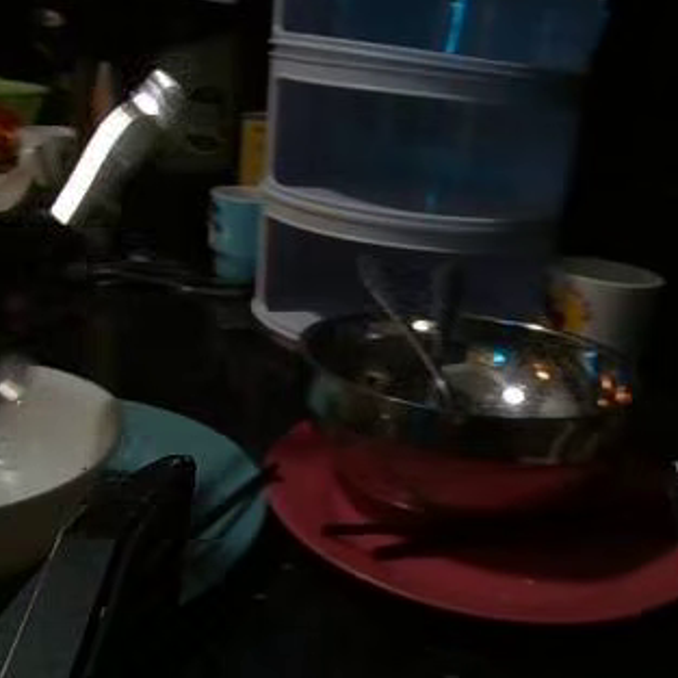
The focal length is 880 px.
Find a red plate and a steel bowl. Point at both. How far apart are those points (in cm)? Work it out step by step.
Red plate: at (611, 570), depth ≈ 38.7 cm
Steel bowl: at (529, 421), depth ≈ 35.6 cm
Offset across the image ≈ 8.1 cm
Depth offset = 38.7 − 35.6 = 3.1 cm
Distance = √(offset across the image² + depth offset²) = √(8.1² + 3.1²) = 8.7 cm
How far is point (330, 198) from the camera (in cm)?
59.3
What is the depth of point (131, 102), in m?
0.363
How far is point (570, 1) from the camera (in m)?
0.585
